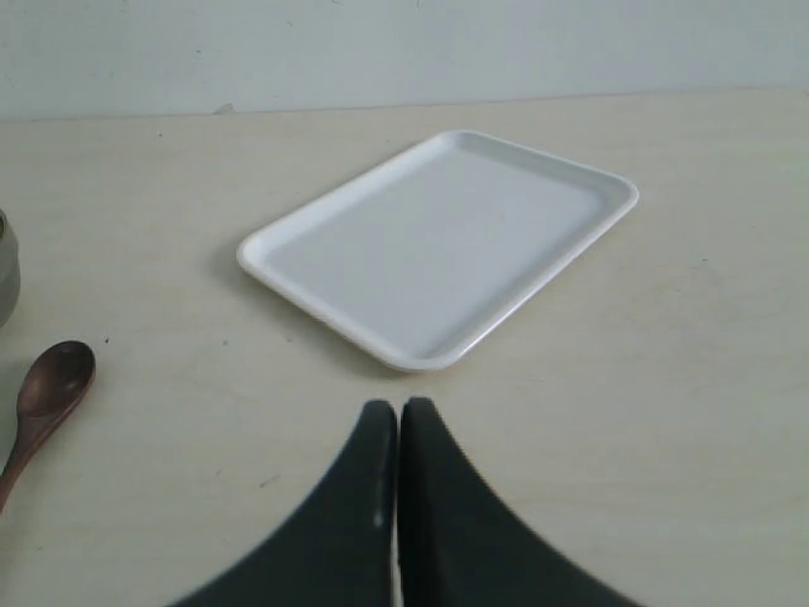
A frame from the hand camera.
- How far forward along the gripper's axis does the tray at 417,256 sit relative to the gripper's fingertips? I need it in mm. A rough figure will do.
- 310 millimetres
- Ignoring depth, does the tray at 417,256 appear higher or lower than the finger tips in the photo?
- Higher
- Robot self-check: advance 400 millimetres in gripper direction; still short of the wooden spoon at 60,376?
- No
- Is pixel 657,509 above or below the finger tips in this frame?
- Below
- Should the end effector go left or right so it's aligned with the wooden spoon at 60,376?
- Left
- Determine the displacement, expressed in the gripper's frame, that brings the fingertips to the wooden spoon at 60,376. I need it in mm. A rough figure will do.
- Left by 187 millimetres, down by 102 millimetres, forward by 208 millimetres
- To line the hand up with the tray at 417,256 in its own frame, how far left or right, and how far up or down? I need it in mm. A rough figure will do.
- Right by 15 millimetres, down by 66 millimetres
